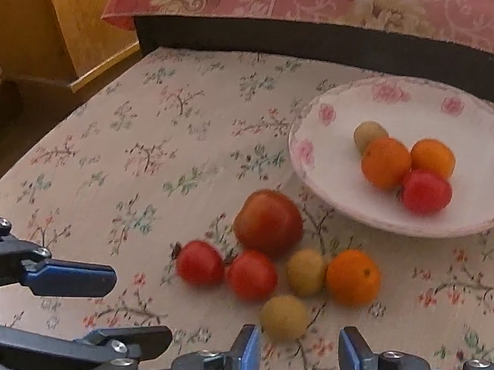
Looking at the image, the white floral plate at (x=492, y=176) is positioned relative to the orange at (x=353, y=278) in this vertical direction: up.
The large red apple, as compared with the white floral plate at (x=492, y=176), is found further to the left in the image.
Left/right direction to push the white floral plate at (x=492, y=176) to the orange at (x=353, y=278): left.
